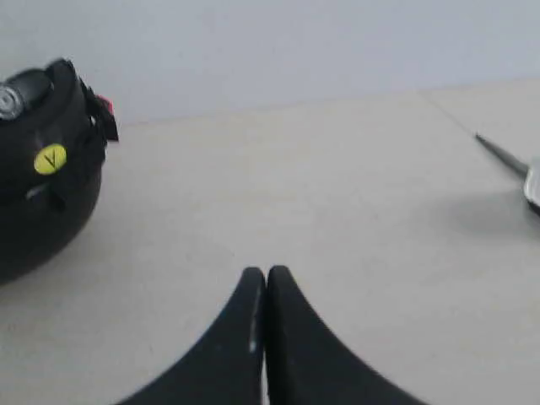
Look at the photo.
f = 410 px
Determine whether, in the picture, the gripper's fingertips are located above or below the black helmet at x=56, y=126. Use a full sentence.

The gripper's fingertips appear below the black helmet at x=56, y=126 in the picture.

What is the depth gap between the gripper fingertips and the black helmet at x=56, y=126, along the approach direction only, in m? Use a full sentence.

Along where the gripper points, the separation between its tips and the black helmet at x=56, y=126 is 0.212 metres.

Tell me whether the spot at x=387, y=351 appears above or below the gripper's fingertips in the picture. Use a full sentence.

In the picture, the spot at x=387, y=351 is below the gripper's fingertips.

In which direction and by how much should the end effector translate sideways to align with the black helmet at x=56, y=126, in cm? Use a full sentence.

The left/right gap between the gripper fingers and the black helmet at x=56, y=126 measures 15.7 centimetres left.

